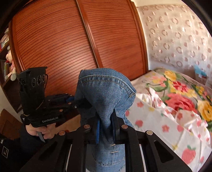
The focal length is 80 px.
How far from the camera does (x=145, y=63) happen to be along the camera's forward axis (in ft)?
3.493

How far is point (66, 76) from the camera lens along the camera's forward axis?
23.03 inches

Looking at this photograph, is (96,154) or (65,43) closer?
(96,154)

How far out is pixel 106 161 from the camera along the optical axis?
0.289 feet

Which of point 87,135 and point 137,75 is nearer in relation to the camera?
point 87,135

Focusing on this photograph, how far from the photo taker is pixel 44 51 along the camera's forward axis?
0.425 meters

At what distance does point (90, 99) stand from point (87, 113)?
0.036 metres

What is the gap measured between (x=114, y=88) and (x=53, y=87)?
2.002 ft

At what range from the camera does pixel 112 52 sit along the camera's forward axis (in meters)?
0.737

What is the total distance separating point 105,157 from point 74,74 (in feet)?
2.030

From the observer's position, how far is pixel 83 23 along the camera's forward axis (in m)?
0.481

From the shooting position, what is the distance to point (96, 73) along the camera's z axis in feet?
0.344

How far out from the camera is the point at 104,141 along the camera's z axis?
0.087m

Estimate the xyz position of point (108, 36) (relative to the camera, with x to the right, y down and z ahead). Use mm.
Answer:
(30, -515, 645)

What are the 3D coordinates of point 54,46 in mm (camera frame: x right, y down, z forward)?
(-359, -326, 451)

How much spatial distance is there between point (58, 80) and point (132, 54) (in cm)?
84.2

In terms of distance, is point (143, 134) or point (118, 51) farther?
point (118, 51)
